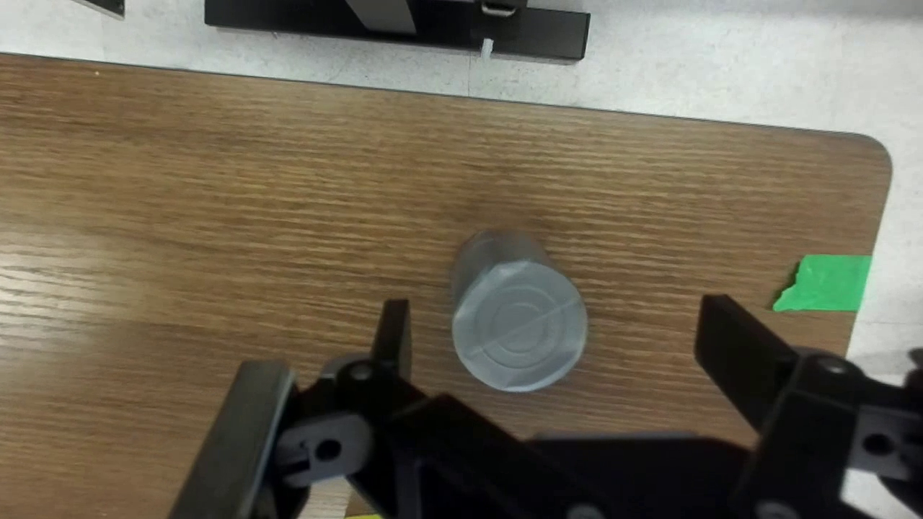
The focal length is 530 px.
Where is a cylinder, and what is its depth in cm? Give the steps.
Position in the image: (520, 311)
Edges: (454, 312), (585, 308)
Apparent size = √((585 - 454)² + (312 - 308)²) = 131 px
True size ≈ 4.3 cm
Depth = focal length × true size / apparent size = 530 × 4.3 / 131 = 17.4 cm
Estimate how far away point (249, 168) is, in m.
0.22
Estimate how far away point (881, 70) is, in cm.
74.3
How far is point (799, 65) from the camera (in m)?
0.74
